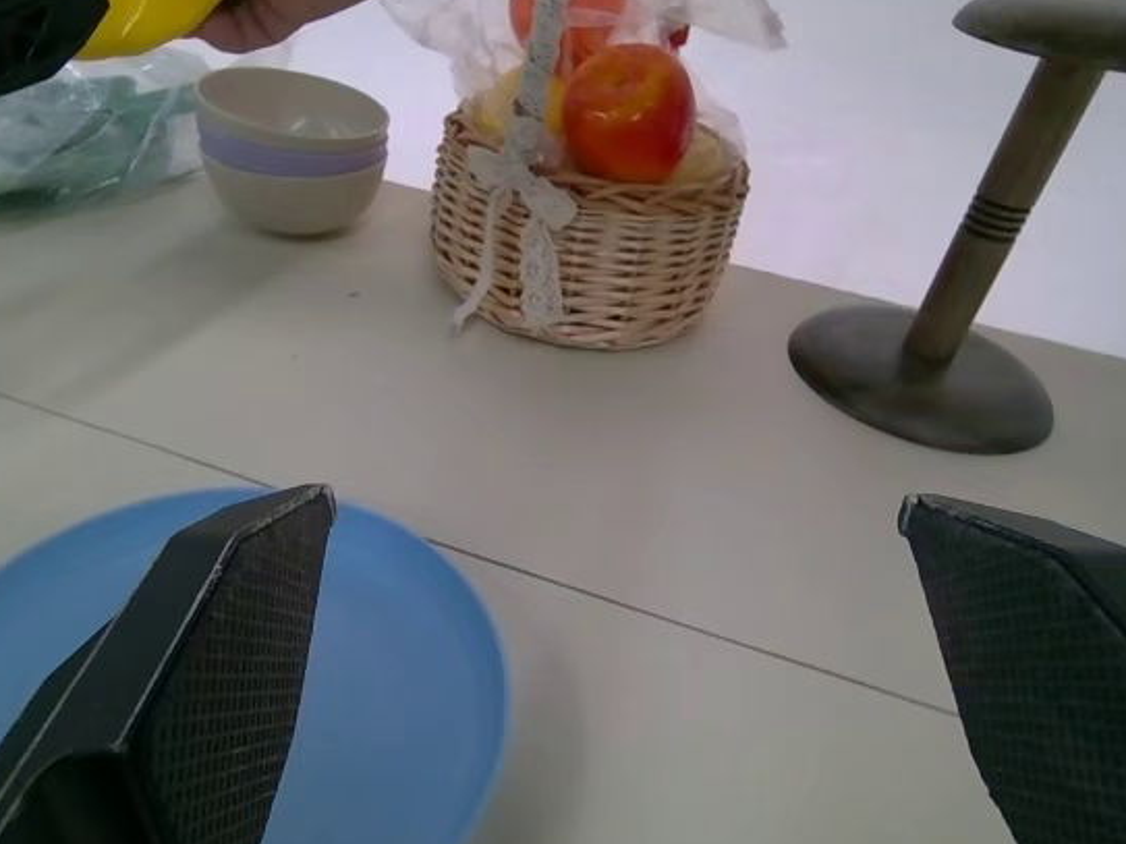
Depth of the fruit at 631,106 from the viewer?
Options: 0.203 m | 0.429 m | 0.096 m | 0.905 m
0.429 m

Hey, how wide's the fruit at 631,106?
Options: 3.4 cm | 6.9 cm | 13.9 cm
6.9 cm

